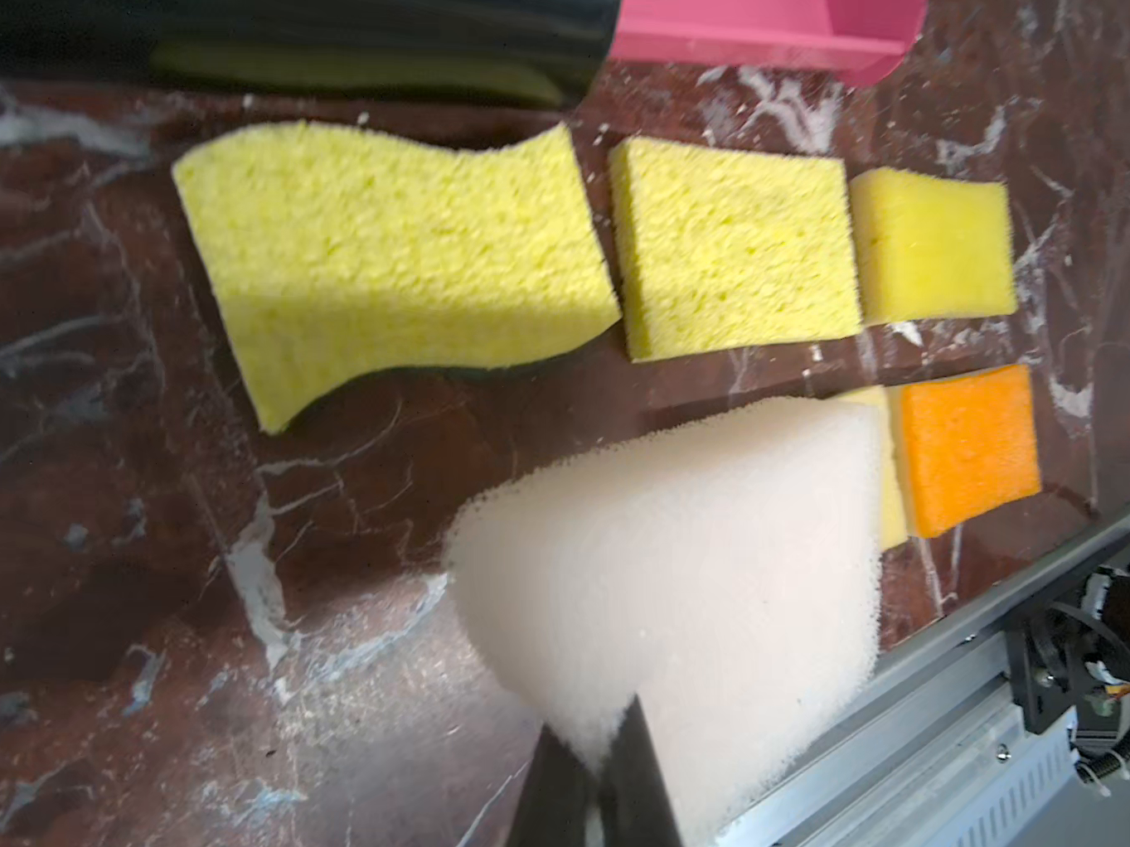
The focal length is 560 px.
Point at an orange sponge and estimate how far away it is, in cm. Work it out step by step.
Pixel: (967, 426)
Endpoints: (956, 377), (981, 513)
Apparent size = √((981 − 956)² + (513 − 377)²) = 138 px
Physical size ≈ 6.9 cm
Distance = focal length × physical size ÷ apparent size = 560 × 6.9 ÷ 138 = 28.0 cm
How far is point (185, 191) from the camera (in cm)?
13.4
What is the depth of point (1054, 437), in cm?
38.3
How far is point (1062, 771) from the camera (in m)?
0.359
